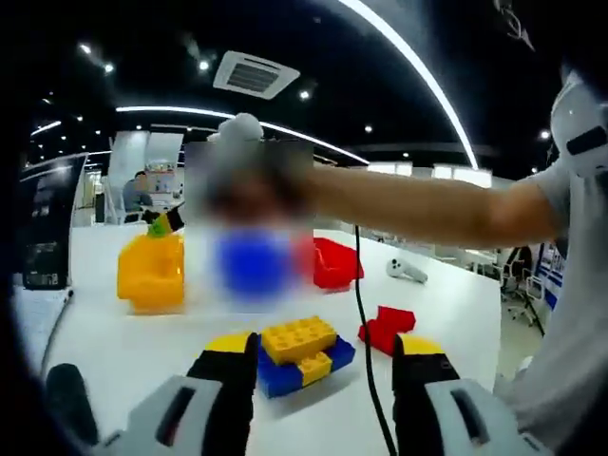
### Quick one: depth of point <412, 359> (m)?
approx. 0.074 m

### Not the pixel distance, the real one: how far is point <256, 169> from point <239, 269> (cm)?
approx. 16.9 cm

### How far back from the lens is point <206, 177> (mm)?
approx. 192 mm

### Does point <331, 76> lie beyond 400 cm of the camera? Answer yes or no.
no

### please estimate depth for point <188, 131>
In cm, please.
approx. 355.5 cm

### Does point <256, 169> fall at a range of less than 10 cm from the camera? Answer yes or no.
no

